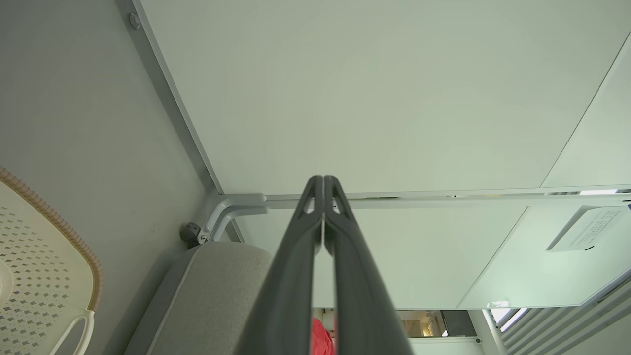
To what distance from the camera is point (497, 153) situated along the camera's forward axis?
0.687m

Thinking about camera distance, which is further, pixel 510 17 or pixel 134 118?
pixel 134 118

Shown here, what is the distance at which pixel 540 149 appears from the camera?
0.667 m

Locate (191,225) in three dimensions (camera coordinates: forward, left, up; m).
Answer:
(0.740, 0.379, -0.165)

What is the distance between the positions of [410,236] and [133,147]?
937 millimetres

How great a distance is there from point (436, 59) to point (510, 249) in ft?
2.892

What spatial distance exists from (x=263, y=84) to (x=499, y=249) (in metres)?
1.092

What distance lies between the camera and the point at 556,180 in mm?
738

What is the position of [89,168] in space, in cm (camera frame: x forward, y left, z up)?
(45.7, 44.1, 0.5)

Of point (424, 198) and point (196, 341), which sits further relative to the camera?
point (424, 198)

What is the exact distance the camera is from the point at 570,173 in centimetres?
71.8

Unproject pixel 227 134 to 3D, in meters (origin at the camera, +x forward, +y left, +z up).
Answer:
(0.703, 0.254, 0.107)

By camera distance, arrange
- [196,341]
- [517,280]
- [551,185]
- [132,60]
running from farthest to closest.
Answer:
1. [517,280]
2. [551,185]
3. [132,60]
4. [196,341]

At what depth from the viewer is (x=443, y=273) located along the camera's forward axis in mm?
1096

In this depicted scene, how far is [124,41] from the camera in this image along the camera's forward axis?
0.546 metres

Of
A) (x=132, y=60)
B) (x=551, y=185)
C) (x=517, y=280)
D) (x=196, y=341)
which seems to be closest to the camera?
(x=196, y=341)

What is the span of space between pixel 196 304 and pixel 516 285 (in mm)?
1418

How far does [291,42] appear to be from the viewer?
53.7 cm

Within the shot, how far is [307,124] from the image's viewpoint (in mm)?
672

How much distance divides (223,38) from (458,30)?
0.511 metres

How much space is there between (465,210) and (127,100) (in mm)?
1046

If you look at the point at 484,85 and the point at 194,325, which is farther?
the point at 484,85

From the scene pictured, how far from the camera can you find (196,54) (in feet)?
1.835
